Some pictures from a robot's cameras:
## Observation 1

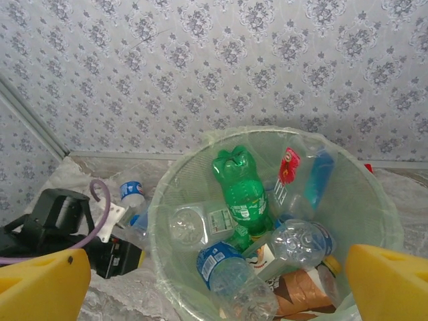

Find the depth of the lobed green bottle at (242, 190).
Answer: 365 mm
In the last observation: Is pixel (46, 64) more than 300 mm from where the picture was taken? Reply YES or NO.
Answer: YES
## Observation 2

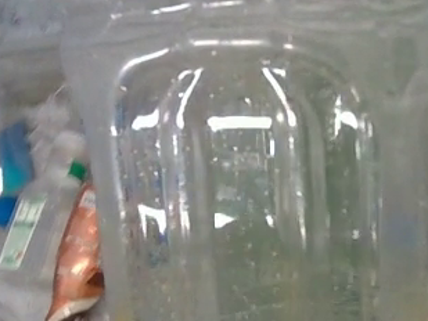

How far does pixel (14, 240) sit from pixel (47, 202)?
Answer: 45 mm
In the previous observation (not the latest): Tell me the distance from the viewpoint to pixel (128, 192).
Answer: 651 mm
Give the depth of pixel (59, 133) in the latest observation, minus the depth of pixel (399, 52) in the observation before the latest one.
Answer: 203 mm
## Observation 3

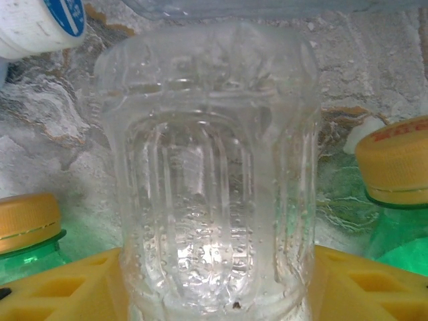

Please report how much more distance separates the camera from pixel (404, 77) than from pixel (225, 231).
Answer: 30 mm
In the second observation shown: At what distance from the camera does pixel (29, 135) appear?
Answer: 686 mm
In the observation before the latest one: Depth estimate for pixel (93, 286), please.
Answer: 529 mm
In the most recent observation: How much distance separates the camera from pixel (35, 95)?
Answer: 110 mm
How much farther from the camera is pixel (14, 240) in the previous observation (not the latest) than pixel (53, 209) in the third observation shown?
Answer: 457 mm
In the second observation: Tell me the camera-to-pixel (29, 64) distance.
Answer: 743 mm
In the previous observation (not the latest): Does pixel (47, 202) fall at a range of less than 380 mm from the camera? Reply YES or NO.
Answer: NO
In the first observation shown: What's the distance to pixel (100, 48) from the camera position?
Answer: 591 mm
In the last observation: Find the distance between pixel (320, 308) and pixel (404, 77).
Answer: 97 mm
